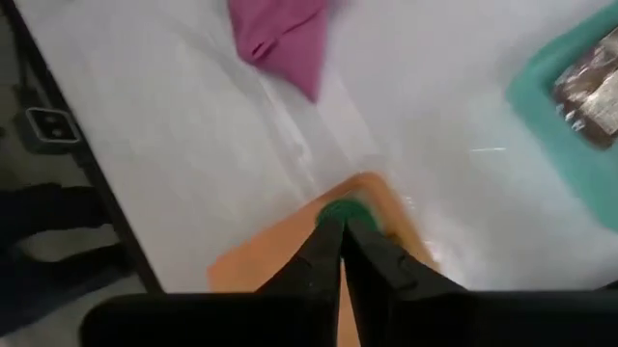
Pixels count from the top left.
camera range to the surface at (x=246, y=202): 353 millimetres.
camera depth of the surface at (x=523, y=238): 305 millimetres.
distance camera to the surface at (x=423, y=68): 316 millimetres.
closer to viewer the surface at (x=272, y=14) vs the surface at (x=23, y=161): The surface at (x=272, y=14).
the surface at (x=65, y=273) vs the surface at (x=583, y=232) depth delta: 728 millimetres.
